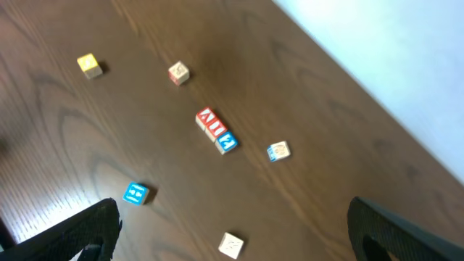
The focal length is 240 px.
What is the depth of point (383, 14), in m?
0.48
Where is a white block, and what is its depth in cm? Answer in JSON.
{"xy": [230, 245], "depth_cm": 39.2}
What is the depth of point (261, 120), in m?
0.51
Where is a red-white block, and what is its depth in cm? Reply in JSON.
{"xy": [205, 117], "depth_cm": 45.4}
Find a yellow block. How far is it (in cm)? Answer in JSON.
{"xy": [88, 62], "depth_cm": 45.5}
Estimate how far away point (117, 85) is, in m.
0.48
